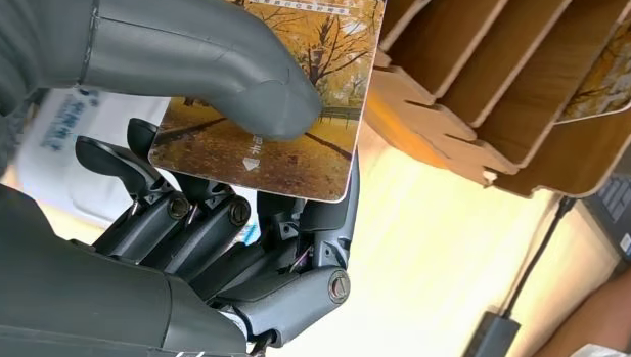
(1) Give a pixel on a room key card, and its distance along the optical axis in centimetres.
Solution: x=317, y=49, 13cm
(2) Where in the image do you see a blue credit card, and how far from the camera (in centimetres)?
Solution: I can't find the blue credit card in this picture.
